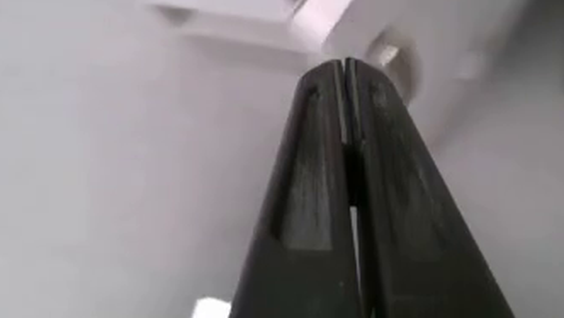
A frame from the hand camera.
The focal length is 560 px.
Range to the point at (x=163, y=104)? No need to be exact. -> 1154 mm
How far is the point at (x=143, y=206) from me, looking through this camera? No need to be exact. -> 1155 mm
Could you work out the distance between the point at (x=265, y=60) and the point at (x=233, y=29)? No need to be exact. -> 87 mm
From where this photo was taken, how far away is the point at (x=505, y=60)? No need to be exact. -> 1011 mm
